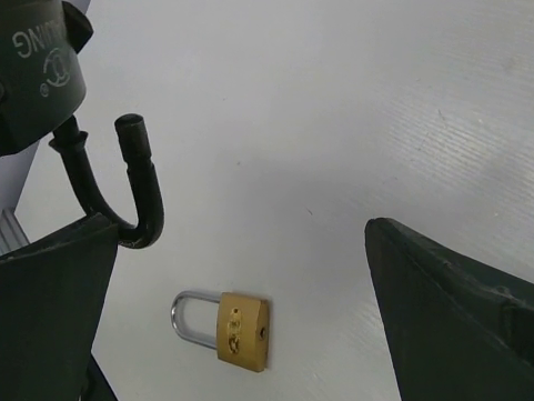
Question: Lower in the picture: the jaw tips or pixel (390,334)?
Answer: pixel (390,334)

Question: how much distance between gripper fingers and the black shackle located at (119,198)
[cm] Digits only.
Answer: 41

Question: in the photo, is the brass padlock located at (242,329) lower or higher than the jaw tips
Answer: lower

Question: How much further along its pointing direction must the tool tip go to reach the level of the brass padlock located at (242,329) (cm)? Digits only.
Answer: 5

